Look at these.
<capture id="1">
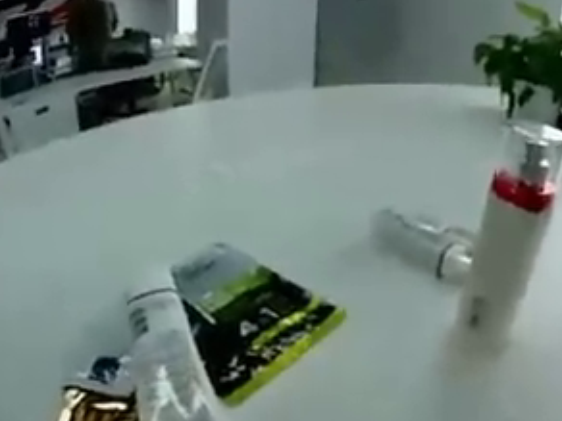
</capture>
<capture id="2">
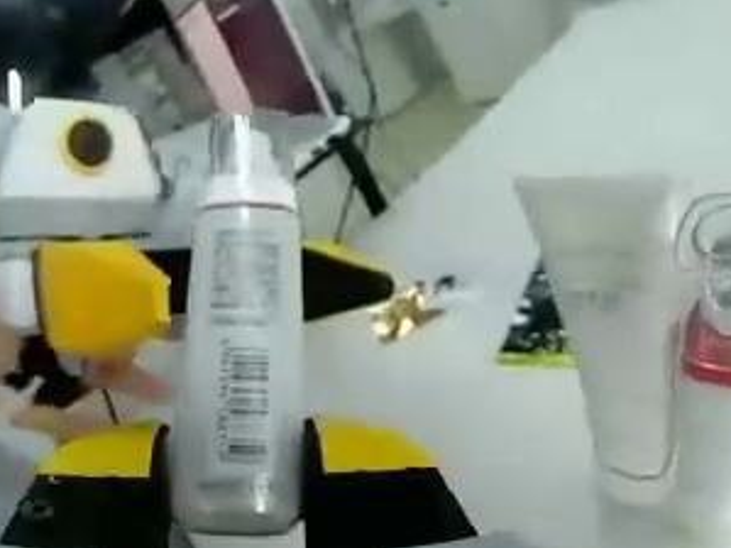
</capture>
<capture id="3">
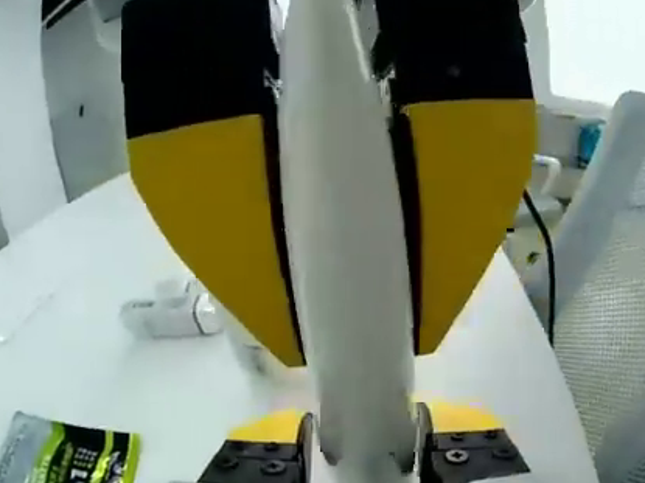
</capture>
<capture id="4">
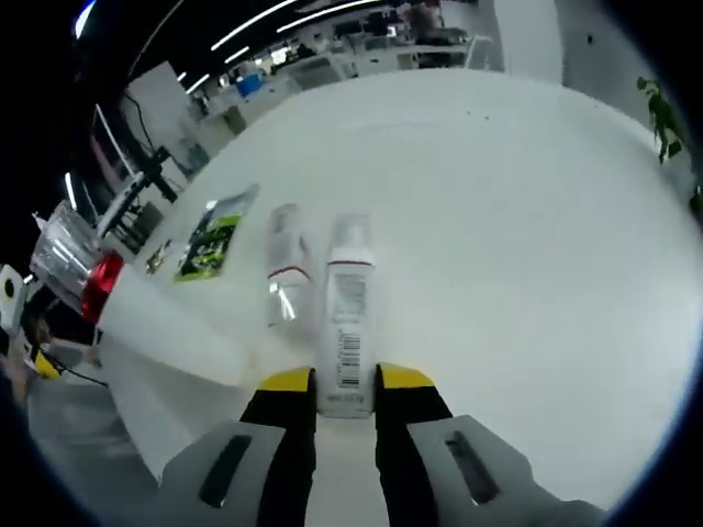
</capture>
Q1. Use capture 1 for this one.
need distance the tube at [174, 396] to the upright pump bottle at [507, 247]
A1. ~22.8 centimeters

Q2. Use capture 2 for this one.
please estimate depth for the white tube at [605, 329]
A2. ~17.9 centimeters

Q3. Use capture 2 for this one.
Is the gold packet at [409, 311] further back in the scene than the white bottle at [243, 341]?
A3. Yes

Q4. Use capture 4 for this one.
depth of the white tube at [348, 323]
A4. ~10.8 centimeters

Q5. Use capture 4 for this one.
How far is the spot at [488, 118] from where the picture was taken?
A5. ~26.9 centimeters

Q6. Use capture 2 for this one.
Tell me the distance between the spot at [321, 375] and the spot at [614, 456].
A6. ~29.3 centimeters

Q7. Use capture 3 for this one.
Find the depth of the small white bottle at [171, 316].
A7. ~24.3 centimeters

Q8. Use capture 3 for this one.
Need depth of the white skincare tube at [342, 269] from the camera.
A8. ~4.7 centimeters

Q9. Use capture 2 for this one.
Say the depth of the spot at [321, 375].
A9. ~46.1 centimeters

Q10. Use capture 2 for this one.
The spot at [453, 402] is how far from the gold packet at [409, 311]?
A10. ~12.9 centimeters

